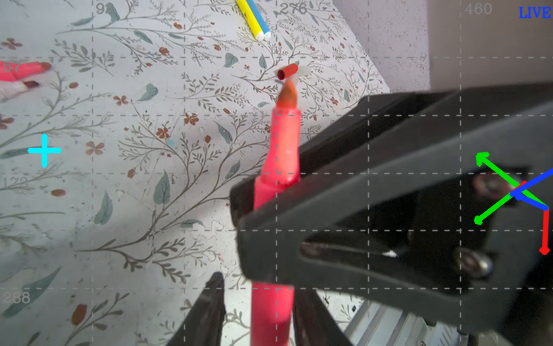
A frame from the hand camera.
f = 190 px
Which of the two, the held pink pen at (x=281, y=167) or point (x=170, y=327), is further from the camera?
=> point (x=170, y=327)
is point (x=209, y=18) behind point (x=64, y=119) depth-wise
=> yes
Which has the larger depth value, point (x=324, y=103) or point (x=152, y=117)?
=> point (x=324, y=103)
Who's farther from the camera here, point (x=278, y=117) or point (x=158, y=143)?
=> point (x=158, y=143)
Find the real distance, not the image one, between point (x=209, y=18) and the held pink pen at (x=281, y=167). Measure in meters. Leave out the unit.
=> 0.340
